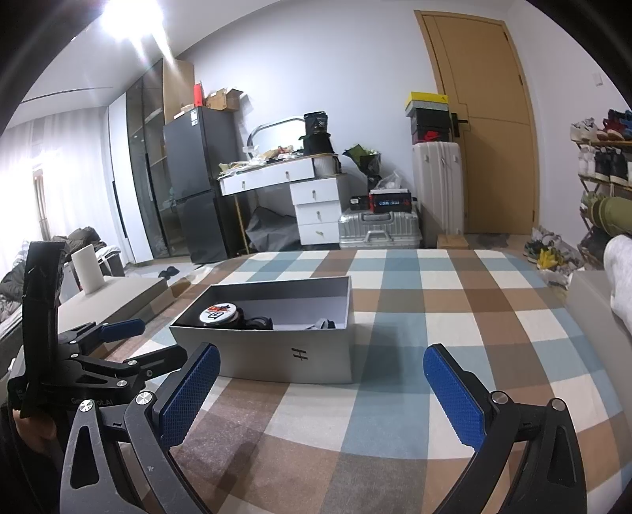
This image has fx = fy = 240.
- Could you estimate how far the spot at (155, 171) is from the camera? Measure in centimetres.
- Roughly 192.6 centimetres
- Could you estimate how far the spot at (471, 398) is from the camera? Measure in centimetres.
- Roughly 6.3 centimetres
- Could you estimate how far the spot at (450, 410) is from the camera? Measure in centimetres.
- Roughly 7.4 centimetres
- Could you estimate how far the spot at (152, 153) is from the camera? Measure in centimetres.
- Roughly 182.3 centimetres
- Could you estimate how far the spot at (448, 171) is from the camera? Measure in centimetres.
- Roughly 123.8 centimetres
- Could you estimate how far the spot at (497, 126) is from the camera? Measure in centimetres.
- Roughly 131.9 centimetres
